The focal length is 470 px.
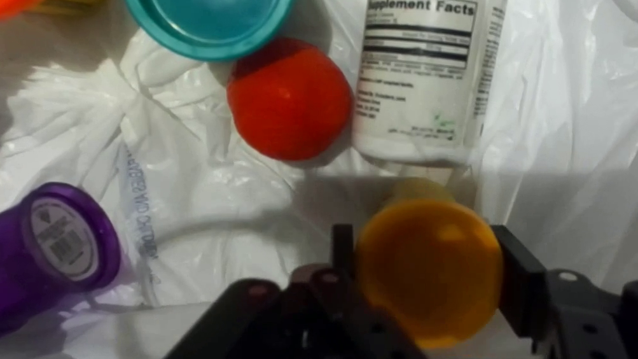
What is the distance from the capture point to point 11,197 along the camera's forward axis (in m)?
0.207

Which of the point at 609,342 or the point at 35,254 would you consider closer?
the point at 609,342

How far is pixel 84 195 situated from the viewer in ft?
0.665

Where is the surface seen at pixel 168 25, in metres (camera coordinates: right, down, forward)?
(-0.044, -0.046, 0.141)

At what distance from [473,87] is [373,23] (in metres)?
0.039

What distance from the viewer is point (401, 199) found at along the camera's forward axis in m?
0.154

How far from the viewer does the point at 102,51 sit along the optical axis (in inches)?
7.39

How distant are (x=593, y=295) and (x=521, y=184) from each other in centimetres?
7.9

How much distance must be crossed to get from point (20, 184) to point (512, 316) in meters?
0.202

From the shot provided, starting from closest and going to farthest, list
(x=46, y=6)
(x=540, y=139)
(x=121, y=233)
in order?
(x=46, y=6), (x=540, y=139), (x=121, y=233)

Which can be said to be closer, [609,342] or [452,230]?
[609,342]

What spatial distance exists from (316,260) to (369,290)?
71mm

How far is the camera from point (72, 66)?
0.189 metres

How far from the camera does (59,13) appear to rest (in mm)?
173

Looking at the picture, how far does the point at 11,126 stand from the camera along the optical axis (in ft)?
0.649

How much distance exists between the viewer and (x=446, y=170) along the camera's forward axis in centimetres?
18.9

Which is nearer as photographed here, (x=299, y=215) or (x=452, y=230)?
(x=452, y=230)

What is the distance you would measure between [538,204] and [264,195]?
0.115 meters

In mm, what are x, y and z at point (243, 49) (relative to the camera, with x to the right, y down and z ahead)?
(-22, -38, 138)

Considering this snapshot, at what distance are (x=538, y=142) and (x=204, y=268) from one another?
151 millimetres

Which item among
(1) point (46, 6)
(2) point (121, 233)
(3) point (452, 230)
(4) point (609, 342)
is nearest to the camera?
(4) point (609, 342)

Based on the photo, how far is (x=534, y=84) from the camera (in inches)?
7.04

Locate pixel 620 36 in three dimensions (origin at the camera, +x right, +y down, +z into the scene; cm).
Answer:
(11.4, -5.4, 17.4)
